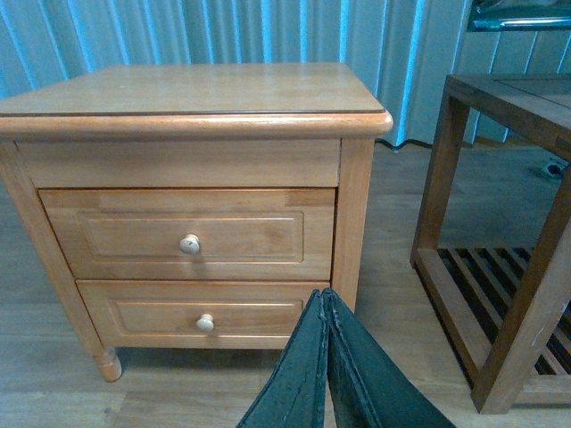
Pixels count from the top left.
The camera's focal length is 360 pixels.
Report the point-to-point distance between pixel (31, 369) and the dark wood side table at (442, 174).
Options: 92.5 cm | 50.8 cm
92.5 cm

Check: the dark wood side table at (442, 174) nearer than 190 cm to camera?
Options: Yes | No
Yes

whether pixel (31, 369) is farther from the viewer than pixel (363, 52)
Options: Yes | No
No

